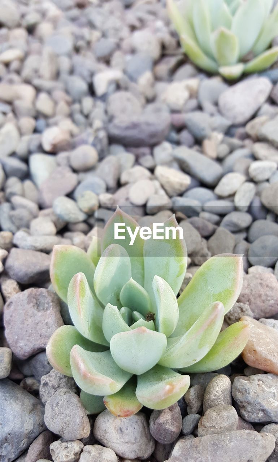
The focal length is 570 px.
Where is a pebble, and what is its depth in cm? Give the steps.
Pixel: (31, 320)
Endpoints: (17, 356), (44, 289)
Apparent size = sqrt((44 - 17)^2 + (356 - 289)^2) = 72 px
True size ≈ 3.9 cm
Depth = focal length * true size / apparent size = 570 * 3.9 / 72 = 30.9 cm
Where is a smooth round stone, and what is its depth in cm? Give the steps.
Pixel: (261, 170)
Endpoints: (249, 174), (276, 165)
Apparent size = sqrt((276 - 249)^2 + (174 - 165)^2) = 28 px
True size ≈ 2.0 cm
Depth = focal length * true size / apparent size = 570 * 2.0 / 28 = 40.7 cm
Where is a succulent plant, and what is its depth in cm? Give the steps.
Pixel: (140, 319)
Endpoints: (48, 343), (238, 293)
Apparent size = sqrt((238 - 48)^2 + (343 - 293)^2) = 196 px
True size ≈ 9.7 cm
Depth = focal length * true size / apparent size = 570 * 9.7 / 196 = 28.2 cm
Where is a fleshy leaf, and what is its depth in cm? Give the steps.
Pixel: (165, 258)
Endpoints: (153, 301), (173, 215)
Apparent size = sqrt((173 - 153)^2 + (301 - 215)^2) = 88 px
True size ≈ 4.7 cm
Depth = focal length * true size / apparent size = 570 * 4.7 / 88 = 30.4 cm
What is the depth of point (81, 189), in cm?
42.7
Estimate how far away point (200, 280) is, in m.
0.298
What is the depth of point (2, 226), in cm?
39.9
